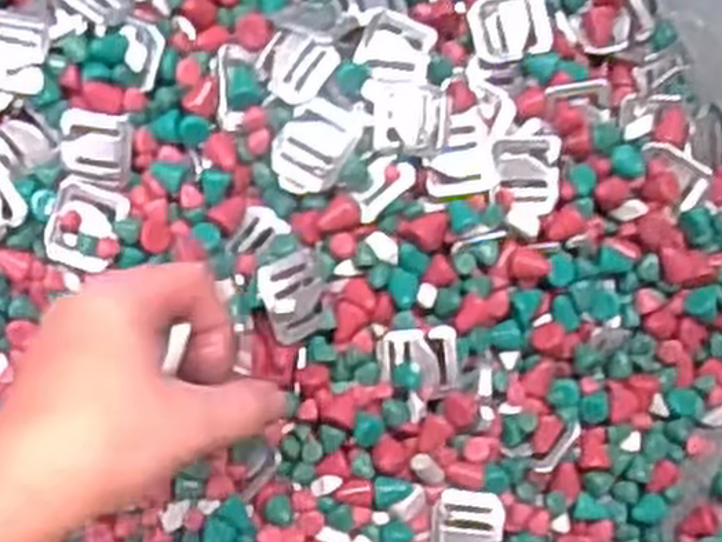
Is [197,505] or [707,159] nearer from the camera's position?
[197,505]

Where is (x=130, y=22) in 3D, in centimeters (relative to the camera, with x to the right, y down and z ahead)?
(-10.0, -10.6, 46.3)

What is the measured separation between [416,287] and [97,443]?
18.0 centimetres

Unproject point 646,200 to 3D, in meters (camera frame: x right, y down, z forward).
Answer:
(0.128, -0.031, 0.495)

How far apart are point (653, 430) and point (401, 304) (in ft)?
0.437

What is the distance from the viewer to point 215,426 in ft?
1.174

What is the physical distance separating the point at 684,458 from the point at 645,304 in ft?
0.242

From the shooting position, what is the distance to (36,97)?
45.4 cm

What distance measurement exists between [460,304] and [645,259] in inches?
3.55

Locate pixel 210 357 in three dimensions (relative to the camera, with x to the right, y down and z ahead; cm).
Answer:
(-5.6, 3.2, 38.7)

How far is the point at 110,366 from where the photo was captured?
0.340 m

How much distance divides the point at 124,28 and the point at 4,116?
0.064 m

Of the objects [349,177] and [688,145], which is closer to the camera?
[349,177]

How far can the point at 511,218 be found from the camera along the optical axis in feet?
1.564

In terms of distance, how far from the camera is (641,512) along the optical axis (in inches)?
19.12

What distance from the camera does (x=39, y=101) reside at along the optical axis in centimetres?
45.4

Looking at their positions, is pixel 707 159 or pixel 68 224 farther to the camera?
pixel 707 159

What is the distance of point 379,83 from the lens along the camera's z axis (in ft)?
1.534

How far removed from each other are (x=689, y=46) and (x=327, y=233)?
0.194m

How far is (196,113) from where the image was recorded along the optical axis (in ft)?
1.513

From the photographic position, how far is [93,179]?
1.522ft
